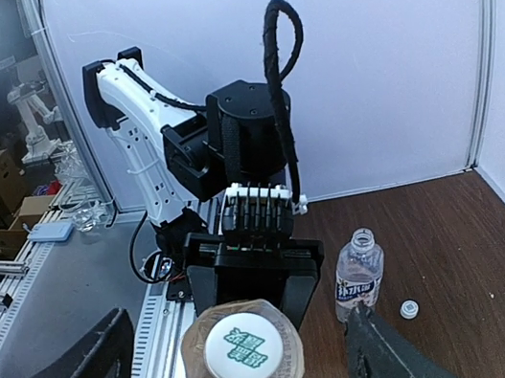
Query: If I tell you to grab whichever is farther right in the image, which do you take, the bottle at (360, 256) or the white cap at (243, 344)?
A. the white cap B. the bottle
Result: B
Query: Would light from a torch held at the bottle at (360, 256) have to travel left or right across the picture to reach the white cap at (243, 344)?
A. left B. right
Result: A
